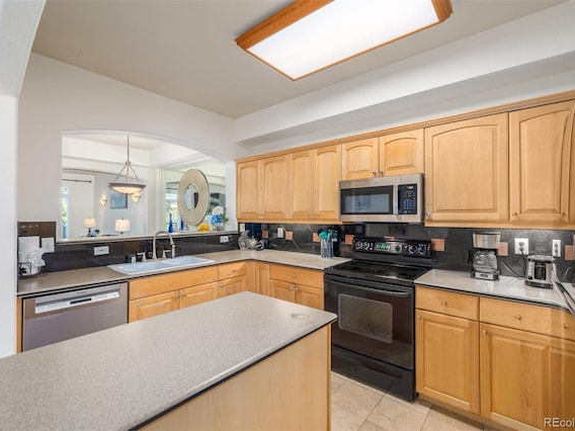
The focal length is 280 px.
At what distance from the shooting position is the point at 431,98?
246cm

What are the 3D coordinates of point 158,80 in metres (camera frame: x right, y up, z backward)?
(-1.24, 1.30, -2.72)

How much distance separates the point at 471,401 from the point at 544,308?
769mm

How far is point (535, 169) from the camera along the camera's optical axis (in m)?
1.91

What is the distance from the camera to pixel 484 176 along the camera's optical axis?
6.84 ft

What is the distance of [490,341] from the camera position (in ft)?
5.92

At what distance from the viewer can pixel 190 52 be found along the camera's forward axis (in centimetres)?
228

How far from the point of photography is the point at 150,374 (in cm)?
82

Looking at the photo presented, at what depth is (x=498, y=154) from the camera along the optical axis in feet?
6.66

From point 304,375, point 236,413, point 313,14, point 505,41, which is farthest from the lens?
point 505,41

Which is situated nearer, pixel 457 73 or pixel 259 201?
pixel 457 73

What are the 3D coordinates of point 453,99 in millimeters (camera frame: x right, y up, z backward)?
(1428, 1000, -2460)

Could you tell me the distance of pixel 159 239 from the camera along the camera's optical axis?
306 centimetres

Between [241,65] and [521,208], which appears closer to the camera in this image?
[521,208]

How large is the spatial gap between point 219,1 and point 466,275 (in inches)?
102

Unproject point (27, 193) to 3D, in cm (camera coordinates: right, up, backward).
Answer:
(-205, 17, -223)

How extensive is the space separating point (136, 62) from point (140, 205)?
457 cm

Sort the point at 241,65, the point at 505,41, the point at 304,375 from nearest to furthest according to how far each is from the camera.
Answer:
the point at 304,375 → the point at 505,41 → the point at 241,65

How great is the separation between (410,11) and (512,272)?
6.44 feet

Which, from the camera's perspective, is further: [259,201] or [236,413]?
[259,201]

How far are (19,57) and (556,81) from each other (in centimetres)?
325

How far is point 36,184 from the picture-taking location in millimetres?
2268

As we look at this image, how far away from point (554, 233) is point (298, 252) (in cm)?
234
